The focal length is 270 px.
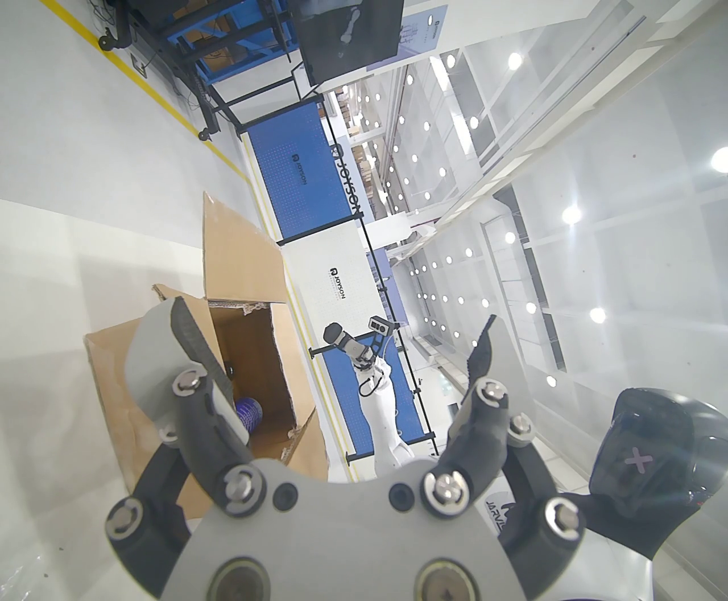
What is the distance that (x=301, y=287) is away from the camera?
3.336 m

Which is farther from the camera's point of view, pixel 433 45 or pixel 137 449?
pixel 433 45

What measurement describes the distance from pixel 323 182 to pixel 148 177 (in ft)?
6.639

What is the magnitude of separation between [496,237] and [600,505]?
5.832 m

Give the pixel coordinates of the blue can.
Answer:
[249, 412]

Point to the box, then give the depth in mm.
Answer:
(249,341), 558 mm

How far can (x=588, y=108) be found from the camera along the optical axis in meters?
3.319

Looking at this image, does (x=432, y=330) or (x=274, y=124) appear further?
(x=432, y=330)

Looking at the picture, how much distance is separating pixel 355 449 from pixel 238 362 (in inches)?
132.04

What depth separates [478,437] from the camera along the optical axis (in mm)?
69

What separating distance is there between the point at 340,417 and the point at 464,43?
4.505 meters

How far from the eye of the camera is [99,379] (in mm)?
296

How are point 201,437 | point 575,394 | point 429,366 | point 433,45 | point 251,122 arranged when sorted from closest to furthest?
point 201,437, point 433,45, point 251,122, point 575,394, point 429,366

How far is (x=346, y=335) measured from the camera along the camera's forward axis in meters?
0.744

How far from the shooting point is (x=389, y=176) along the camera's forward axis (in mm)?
6546

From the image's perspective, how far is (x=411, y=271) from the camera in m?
7.009

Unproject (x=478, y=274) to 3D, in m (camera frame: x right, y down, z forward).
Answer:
(2.983, -0.718, 6.204)

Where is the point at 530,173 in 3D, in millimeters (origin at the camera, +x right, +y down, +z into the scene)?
(3084, -2222, 4457)

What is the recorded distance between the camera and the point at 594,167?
3.556 metres
